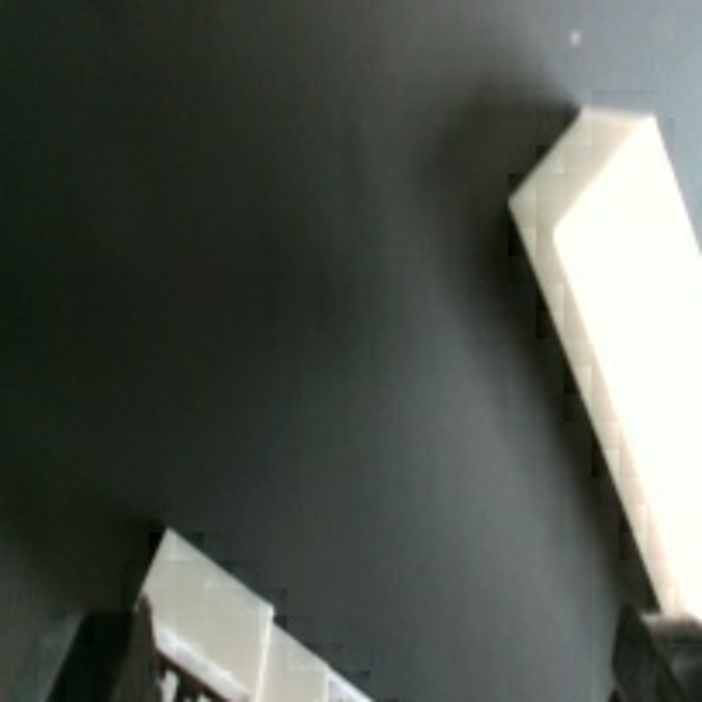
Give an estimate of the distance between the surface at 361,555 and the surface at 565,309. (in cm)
6.1 cm

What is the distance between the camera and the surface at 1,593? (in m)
0.145 m

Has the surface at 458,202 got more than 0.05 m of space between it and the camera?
Yes

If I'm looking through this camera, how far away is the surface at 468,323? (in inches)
5.2 in

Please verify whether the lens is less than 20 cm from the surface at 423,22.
Yes

